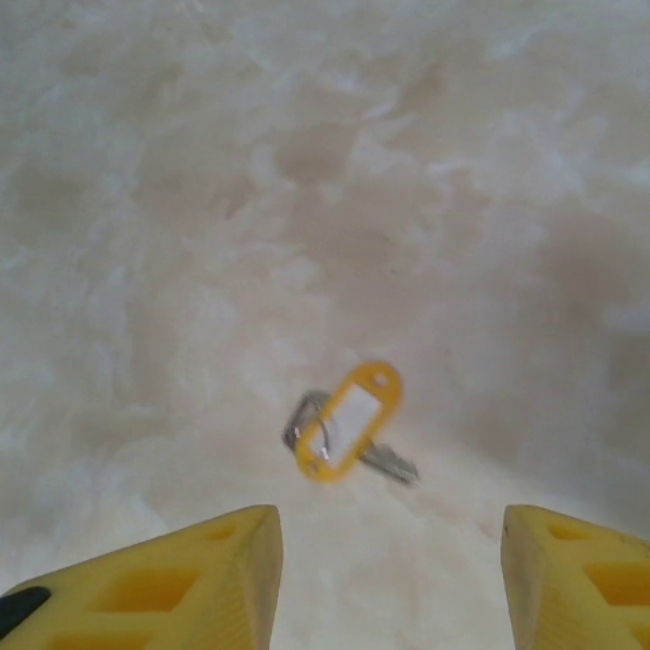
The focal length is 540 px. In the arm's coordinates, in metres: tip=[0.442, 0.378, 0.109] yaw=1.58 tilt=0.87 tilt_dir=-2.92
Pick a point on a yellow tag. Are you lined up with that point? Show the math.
Yellow tag: at (366, 399)
Where the gripper would land if lowered straight down: (459, 540)
Gap right in the picture ≈ -0.031 m
Gap up in the picture ≈ 0.048 m
Picture right, in the arm's axes = (cos(yaw), sin(yaw)) = (cos(1.58), sin(1.58)) = (-0.009, 1.000)
Picture up, in the arm's axes = (-sin(yaw), cos(yaw)) = (-1.000, -0.009)
Move = gap right × picture right + gap up × picture up = -0.031 × (-0.009, 1.000) + 0.048 × (-1.000, -0.009) = (-0.048, -0.031) m
Goal = tip + move = (0.442, 0.378) + (-0.048, -0.031) = (0.394, 0.347) m
Distance to move = √((-0.048)² + (-0.031)²) = 0.057 m
Lined up (within 0.02 m)? 0.057 ≥ 0.02, so no
